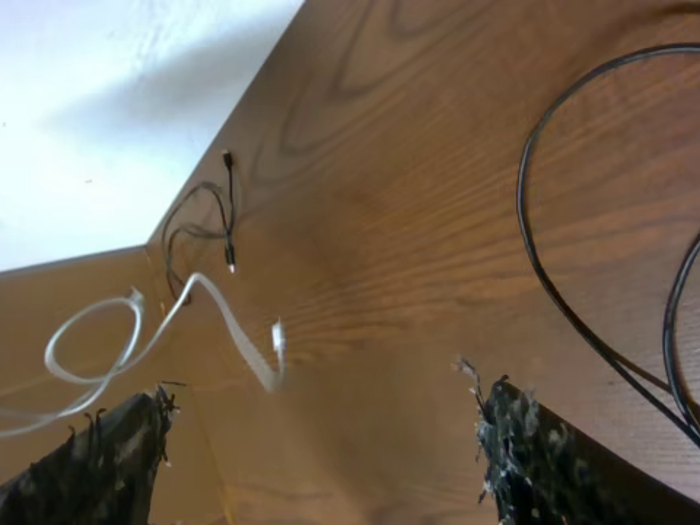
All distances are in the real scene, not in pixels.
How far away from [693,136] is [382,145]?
0.236m

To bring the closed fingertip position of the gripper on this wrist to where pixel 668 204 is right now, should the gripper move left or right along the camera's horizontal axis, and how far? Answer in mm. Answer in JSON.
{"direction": "right", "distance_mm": 195}

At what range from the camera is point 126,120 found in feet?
1.836

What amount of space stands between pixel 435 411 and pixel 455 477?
0.066 metres

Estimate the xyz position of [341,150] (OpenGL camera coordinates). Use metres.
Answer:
(-0.009, 0.115, -0.489)

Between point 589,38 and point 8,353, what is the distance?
97.8cm

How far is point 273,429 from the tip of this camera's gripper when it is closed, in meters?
0.692

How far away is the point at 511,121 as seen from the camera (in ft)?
1.159

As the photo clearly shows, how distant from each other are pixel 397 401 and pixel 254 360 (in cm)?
30.3

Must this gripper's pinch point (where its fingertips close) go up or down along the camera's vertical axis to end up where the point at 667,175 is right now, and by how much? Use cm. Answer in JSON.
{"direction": "up", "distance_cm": 8.5}

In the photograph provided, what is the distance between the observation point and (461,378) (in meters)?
0.438

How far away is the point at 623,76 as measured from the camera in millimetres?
296

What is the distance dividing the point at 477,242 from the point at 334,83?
8.63 inches

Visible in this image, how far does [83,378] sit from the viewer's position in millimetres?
877

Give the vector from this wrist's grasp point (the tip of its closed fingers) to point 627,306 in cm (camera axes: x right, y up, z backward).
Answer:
(18.8, 0.5, -22.9)

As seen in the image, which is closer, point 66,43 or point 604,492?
point 604,492

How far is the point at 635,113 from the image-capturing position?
0.972ft

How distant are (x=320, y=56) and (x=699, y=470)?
454 mm

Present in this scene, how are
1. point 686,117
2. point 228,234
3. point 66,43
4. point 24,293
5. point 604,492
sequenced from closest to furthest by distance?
point 604,492, point 686,117, point 66,43, point 228,234, point 24,293

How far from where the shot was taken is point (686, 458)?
0.318 meters

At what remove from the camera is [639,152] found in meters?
0.299

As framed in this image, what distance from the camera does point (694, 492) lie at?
318mm

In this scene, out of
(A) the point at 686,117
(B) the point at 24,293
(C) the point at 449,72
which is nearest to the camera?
(A) the point at 686,117

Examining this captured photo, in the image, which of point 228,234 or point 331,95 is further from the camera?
point 228,234

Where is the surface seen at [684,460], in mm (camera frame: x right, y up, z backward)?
(210, -125, -319)

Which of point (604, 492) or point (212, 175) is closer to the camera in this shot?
point (604, 492)

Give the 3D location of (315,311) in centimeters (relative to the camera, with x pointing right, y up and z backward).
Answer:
(-4.4, -6.0, -58.5)
